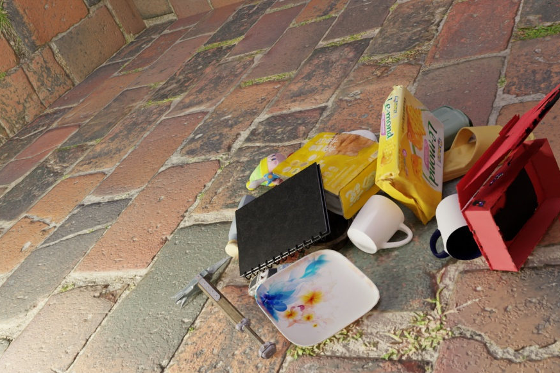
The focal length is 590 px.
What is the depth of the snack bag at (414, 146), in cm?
115.1
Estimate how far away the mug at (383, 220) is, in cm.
113.1
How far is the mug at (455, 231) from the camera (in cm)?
104.8
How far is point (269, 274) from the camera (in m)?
1.123
